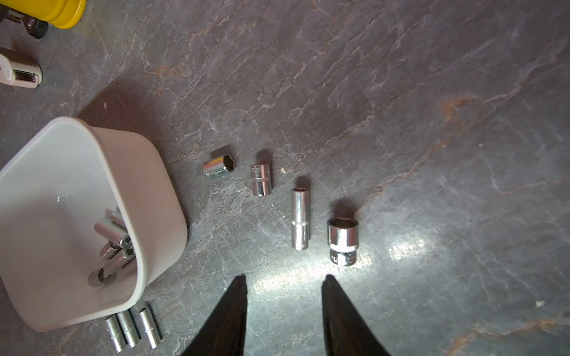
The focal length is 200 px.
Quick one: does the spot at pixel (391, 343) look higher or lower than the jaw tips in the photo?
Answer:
The spot at pixel (391, 343) is lower in the photo.
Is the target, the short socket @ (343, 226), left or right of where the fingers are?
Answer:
Right, no doubt.
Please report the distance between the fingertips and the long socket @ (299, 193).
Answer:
The long socket @ (299, 193) is 3.1 inches away.
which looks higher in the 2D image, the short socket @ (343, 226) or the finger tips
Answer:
The short socket @ (343, 226) is higher in the 2D image.
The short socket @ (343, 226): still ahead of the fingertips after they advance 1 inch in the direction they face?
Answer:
Yes
